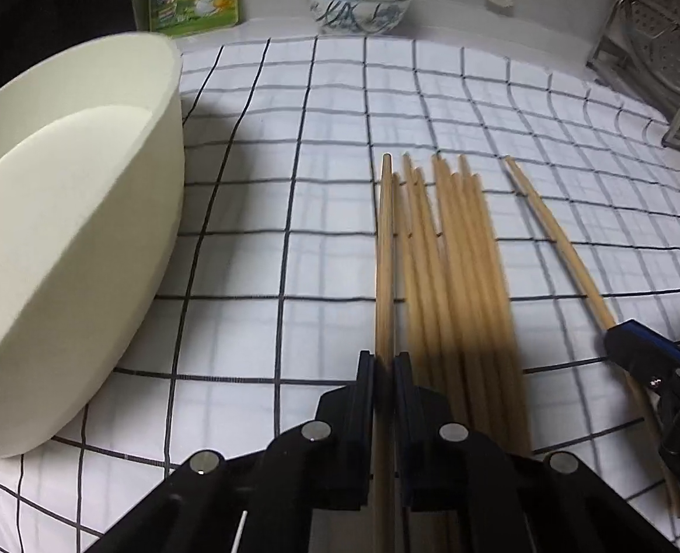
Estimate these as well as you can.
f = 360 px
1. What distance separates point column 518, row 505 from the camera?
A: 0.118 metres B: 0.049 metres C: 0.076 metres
B: 0.049 metres
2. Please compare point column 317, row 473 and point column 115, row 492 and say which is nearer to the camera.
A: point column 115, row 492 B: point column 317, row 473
B: point column 317, row 473
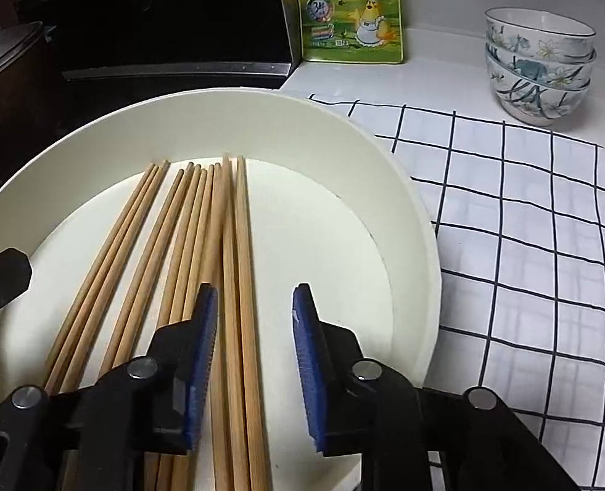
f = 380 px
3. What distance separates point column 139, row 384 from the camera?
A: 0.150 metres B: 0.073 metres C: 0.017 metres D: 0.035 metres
B: 0.073 metres
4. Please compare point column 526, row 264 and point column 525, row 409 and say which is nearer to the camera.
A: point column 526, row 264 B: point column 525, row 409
B: point column 525, row 409
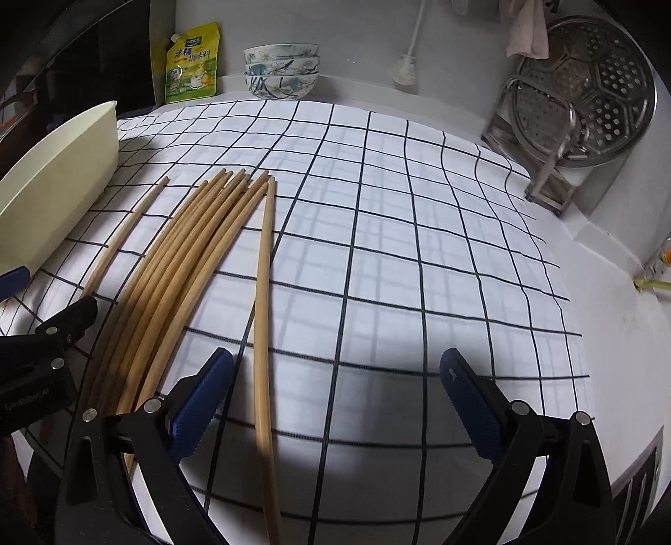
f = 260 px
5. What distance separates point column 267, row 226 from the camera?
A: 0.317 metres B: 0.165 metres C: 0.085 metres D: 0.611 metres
B: 0.165 metres
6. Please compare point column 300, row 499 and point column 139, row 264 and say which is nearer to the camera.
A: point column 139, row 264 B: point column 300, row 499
B: point column 300, row 499
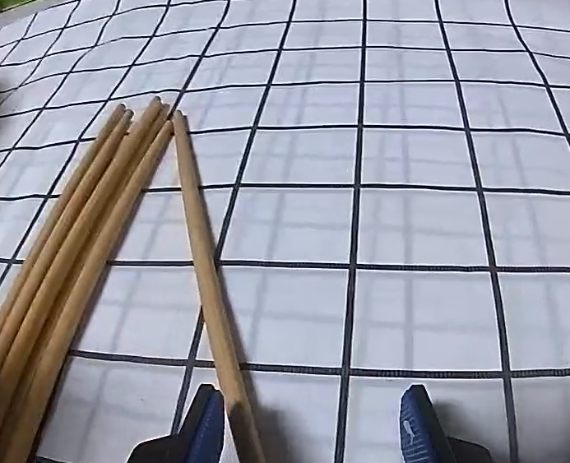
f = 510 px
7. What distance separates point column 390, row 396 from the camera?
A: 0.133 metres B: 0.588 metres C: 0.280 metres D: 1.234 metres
A: 0.133 metres
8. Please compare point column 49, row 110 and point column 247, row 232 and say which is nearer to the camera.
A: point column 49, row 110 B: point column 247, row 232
B: point column 247, row 232
